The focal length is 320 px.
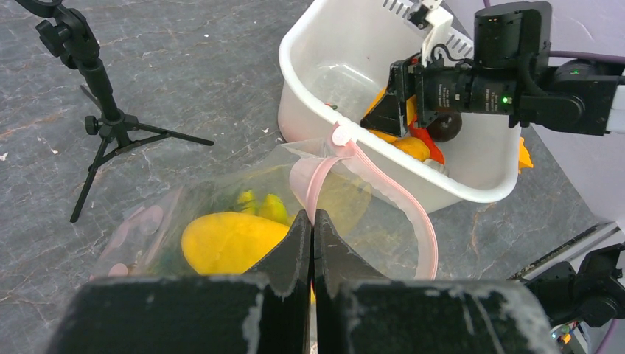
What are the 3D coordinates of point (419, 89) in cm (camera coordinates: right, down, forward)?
(12.9, -11.1, 40.0)

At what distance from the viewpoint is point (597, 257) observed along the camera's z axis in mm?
434

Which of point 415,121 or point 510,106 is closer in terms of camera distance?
point 510,106

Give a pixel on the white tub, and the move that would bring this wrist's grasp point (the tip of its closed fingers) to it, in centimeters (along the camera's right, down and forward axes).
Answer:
(309, 110), offset (-0.7, -9.6, 21.8)

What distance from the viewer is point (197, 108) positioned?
468 millimetres

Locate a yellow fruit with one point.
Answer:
(228, 239)

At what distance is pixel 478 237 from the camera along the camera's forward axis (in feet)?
1.743

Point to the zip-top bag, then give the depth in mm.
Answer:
(147,221), 377 mm

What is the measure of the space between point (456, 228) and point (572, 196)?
1.080ft

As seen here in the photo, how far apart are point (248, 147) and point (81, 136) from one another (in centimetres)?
21.1

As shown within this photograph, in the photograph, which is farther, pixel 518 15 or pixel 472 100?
pixel 472 100

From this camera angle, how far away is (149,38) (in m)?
0.494

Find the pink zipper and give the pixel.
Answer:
(413, 214)

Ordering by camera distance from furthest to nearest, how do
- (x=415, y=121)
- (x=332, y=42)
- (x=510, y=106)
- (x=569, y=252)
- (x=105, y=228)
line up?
(x=569, y=252) → (x=332, y=42) → (x=415, y=121) → (x=105, y=228) → (x=510, y=106)

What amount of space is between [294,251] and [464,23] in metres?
0.925

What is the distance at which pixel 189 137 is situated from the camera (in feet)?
1.383

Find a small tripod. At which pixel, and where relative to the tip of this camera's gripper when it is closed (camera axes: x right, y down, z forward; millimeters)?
[104, 118], offset (-231, -84, 195)

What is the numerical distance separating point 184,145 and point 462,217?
1.491 feet

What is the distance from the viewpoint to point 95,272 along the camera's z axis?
344mm

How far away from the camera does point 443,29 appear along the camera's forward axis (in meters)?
0.387

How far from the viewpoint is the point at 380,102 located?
1.434ft

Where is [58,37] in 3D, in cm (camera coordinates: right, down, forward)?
(-19.4, -10.5, 23.6)
